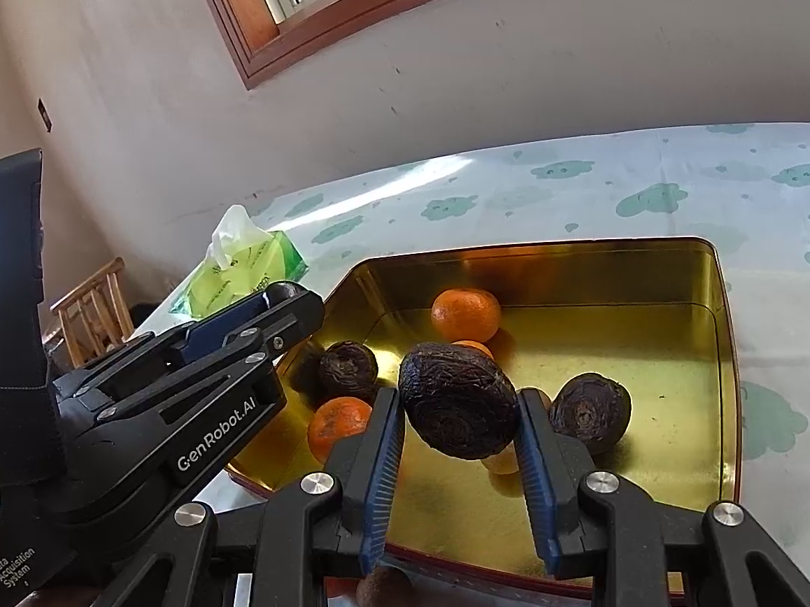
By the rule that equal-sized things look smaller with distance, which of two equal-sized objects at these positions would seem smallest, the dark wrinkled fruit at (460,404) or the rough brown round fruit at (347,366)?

The rough brown round fruit

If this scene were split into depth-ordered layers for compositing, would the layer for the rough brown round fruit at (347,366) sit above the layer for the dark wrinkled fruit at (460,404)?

No

